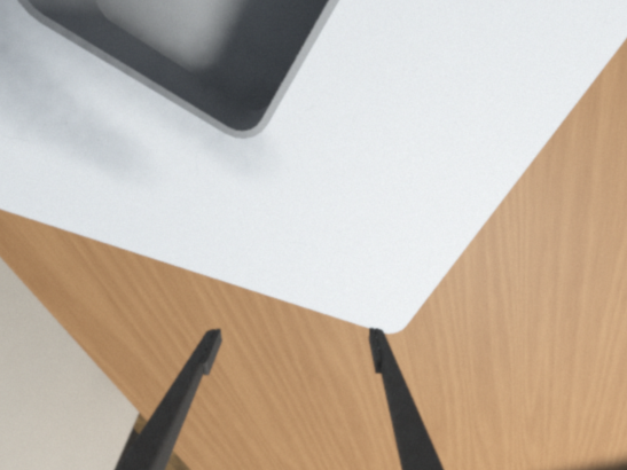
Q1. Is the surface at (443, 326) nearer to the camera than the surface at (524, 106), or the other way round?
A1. The surface at (524, 106).

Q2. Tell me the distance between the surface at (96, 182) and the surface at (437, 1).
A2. 215 mm.

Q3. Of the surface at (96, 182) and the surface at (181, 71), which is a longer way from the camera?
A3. The surface at (96, 182).

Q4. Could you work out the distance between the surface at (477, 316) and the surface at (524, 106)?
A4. 164 mm.

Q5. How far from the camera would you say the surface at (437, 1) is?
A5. 171 mm.

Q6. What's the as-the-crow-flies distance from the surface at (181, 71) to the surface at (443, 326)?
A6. 256 mm.

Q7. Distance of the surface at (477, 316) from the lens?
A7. 278 mm.

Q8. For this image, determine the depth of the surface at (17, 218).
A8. 224 mm.

